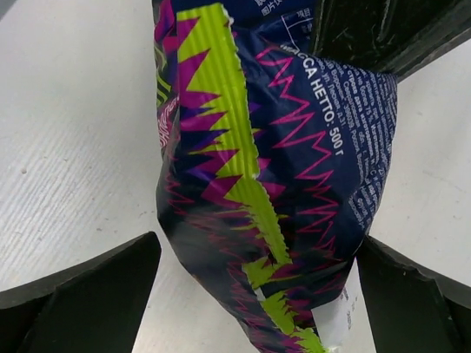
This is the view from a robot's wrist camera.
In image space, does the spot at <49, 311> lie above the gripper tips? no
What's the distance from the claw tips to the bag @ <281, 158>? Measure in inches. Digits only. 2.5
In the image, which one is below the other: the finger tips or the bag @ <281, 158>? the finger tips
